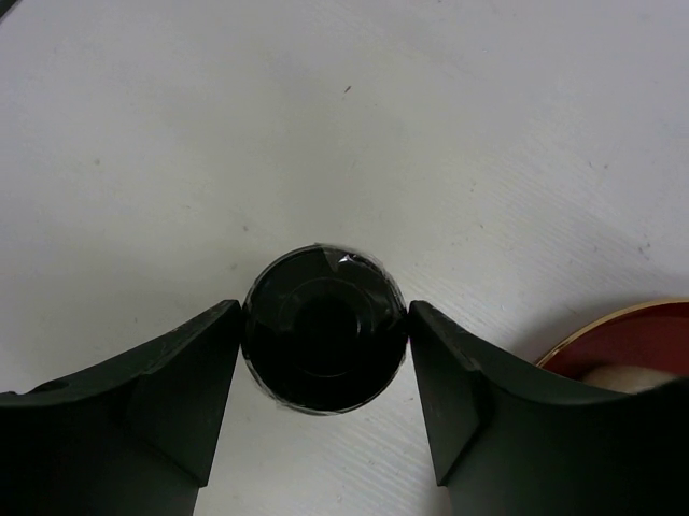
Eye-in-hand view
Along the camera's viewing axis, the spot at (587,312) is 26 centimeters out.
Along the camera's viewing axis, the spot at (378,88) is 27 centimeters out.
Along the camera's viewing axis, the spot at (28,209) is 25 centimeters out.
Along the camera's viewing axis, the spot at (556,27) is 29 centimeters out.
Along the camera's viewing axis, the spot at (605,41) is 29 centimeters out.
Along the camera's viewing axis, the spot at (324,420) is 24 centimeters out.
